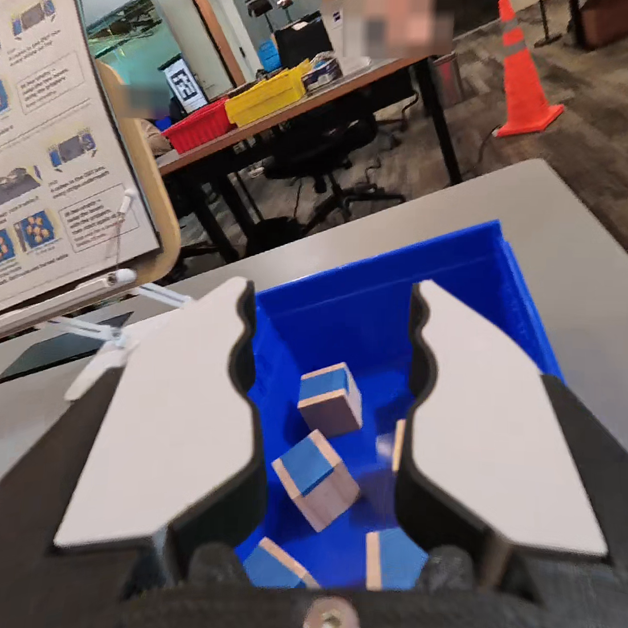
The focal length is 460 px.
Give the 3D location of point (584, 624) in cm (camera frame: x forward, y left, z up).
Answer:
(5.4, -3.2, -3.7)

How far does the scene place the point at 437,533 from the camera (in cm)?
7.2

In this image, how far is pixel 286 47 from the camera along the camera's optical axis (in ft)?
8.128

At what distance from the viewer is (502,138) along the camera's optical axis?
8.990 feet

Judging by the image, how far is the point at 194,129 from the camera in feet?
6.149

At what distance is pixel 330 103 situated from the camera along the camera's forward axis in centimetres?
178.7

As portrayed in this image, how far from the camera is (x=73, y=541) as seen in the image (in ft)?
0.211

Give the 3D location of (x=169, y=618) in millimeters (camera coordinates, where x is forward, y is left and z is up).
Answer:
(52, 16, -34)

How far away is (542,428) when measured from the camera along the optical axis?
0.080 m

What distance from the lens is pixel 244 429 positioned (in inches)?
3.17

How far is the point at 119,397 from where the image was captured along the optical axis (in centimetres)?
8.7

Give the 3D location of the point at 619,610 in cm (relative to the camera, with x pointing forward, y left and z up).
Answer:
(5.5, -3.8, -3.6)
